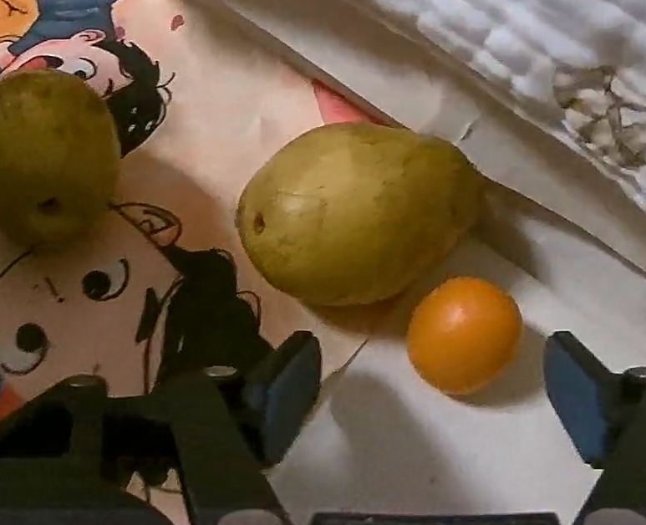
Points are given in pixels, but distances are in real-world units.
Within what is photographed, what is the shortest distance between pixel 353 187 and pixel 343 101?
0.268 ft

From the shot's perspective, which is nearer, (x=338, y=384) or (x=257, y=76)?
(x=338, y=384)

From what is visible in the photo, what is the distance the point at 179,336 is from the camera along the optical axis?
184 millimetres

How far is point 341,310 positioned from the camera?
0.199 meters

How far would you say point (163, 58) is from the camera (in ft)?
0.817

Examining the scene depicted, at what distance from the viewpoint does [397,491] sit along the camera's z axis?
6.60 inches

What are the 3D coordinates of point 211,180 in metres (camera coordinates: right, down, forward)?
(-0.040, -0.029, 0.221)

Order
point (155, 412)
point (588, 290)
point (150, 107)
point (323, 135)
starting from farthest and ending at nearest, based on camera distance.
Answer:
point (150, 107) > point (588, 290) > point (323, 135) > point (155, 412)

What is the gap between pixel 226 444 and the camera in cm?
7.8

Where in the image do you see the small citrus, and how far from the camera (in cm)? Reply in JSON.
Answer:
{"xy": [465, 333], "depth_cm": 17.0}

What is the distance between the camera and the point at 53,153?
15.8cm

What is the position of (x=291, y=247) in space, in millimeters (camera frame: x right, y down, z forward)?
(-9, -4, 170)

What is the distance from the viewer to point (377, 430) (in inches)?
7.01

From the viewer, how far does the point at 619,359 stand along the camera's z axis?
0.198 m

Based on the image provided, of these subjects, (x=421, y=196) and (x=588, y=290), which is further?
(x=588, y=290)

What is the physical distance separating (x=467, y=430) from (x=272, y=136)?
127 mm

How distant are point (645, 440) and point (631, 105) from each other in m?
0.096

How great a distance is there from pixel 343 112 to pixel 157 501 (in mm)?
155
